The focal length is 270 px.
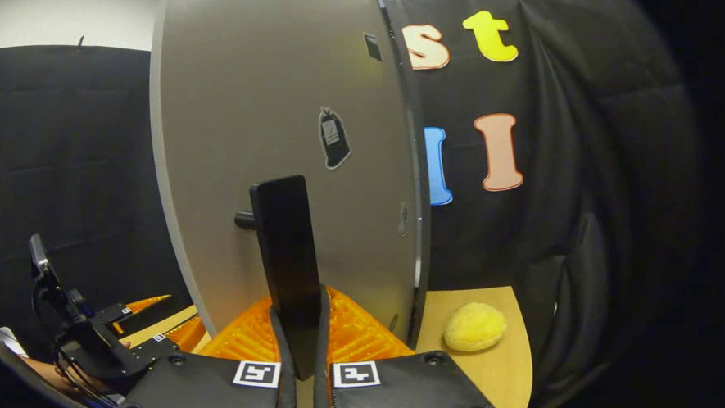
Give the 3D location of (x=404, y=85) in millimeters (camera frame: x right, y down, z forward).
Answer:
(73, -202, 376)

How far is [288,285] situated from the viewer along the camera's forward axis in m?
0.113

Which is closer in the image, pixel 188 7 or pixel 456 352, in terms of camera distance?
pixel 188 7

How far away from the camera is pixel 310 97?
0.181 metres

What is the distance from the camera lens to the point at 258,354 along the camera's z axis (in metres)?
0.076

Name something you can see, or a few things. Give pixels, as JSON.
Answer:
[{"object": "table", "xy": [502, 369]}]

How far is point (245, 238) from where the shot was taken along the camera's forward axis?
0.423ft

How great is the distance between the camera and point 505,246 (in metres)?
0.959

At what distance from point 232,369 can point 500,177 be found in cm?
102.9

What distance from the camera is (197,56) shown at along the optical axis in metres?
0.096

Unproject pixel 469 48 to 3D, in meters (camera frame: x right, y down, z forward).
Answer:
(0.452, -0.642, 0.811)

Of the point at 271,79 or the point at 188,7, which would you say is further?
the point at 271,79

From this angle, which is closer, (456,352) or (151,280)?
(456,352)

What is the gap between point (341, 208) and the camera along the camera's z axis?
0.222 meters

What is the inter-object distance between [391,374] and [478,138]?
0.974 meters

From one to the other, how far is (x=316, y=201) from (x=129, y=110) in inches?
50.27

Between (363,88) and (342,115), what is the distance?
68 mm

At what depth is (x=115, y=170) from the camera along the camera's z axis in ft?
2.698
